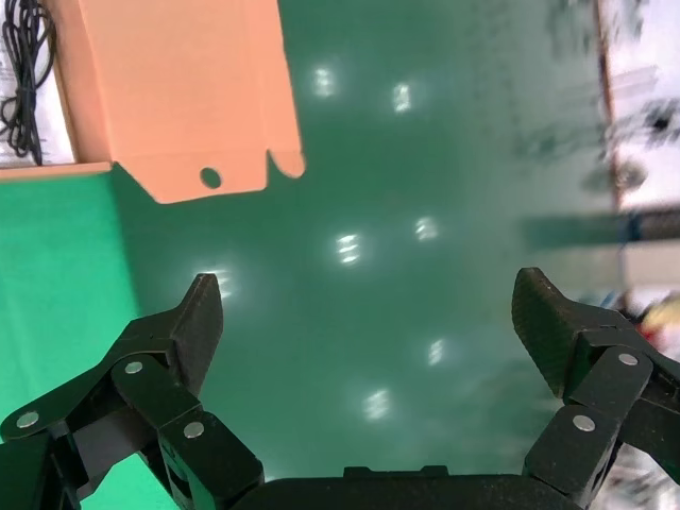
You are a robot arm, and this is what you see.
How far from the camera would you say the surface at (298, 323) is?
A. 12.0 inches B. 25.4 inches
B

Estimate the camera's range to the lid near (182, 85).
A. 32.4 inches B. 17.7 inches
B

From the camera's point of view, is the surface at (264, 109) or the surface at (329, 50) farther away?
A. the surface at (264, 109) B. the surface at (329, 50)
B

Report the depth value at the surface at (395, 428).
A. 55.1 inches B. 32.4 inches C. 93.5 inches
B

the surface at (267, 142) vs the surface at (279, 196), which is further away
A. the surface at (279, 196) B. the surface at (267, 142)
A

If you measured straight from the lid near (182, 85) to the surface at (312, 410) with a ruler, what would you get?
A. 9.5 inches B. 33.3 inches C. 17.8 inches D. 5.0 inches
C

Work out how far the surface at (279, 196) is from the surface at (395, 428).
A. 18.6 inches B. 11.1 inches C. 6.6 inches
A

I'd like to know the distance between the surface at (329, 50) and the surface at (264, 109).
A. 13.7 inches B. 9.3 inches
B

